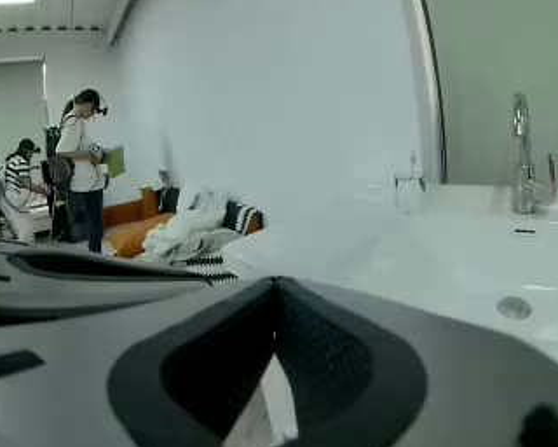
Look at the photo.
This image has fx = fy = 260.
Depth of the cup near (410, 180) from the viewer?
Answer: approximately 60.4 cm
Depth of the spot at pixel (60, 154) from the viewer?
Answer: approximately 140.2 cm
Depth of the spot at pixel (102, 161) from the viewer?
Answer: approximately 154.6 cm
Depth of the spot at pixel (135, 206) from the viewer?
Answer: approximately 210.5 cm
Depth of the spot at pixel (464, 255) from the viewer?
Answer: approximately 53.0 cm
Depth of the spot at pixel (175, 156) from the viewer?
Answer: approximately 186.7 cm
